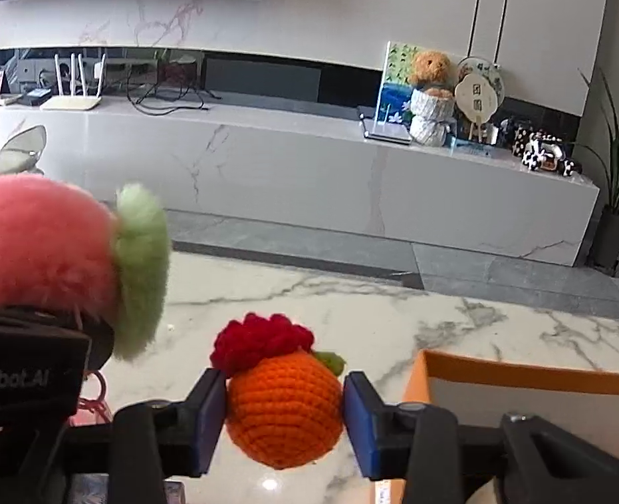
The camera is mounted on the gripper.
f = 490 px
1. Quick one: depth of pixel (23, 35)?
about 154 centimetres
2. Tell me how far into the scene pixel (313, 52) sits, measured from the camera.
about 158 centimetres
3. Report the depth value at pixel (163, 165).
about 151 centimetres
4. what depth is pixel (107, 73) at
about 157 centimetres
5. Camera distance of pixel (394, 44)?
about 154 centimetres
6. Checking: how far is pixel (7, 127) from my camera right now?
about 145 centimetres
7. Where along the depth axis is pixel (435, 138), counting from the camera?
about 154 centimetres
